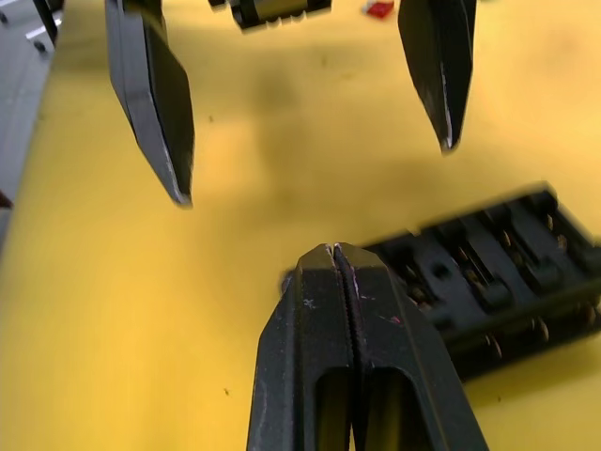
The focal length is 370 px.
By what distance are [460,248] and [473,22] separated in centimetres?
6.8

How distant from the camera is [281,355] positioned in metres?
0.061

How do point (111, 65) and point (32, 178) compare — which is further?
point (32, 178)

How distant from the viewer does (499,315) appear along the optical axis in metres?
0.105

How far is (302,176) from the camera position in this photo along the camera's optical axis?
167 mm

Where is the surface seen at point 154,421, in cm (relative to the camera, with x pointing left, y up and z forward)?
(4.4, -5.9, 11.1)

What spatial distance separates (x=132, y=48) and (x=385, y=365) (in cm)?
10.4

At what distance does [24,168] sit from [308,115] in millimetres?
143

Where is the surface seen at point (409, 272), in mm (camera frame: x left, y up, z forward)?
(-35, -15, 117)

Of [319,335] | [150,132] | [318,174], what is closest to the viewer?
[319,335]

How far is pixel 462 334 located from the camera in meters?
0.102

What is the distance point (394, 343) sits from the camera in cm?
6.0

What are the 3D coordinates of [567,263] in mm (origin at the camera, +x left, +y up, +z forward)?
(-80, -12, 110)

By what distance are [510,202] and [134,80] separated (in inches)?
4.84

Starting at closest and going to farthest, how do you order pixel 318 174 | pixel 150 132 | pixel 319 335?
pixel 319 335 → pixel 150 132 → pixel 318 174

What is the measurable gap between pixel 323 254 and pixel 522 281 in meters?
0.065

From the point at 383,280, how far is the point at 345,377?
0.021 meters

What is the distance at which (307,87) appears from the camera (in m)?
0.201

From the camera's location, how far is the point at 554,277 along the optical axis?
106 mm

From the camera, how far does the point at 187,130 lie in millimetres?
117

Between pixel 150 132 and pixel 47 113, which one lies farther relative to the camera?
pixel 47 113

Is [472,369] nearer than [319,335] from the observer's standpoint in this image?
No

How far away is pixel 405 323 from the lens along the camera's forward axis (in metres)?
0.064
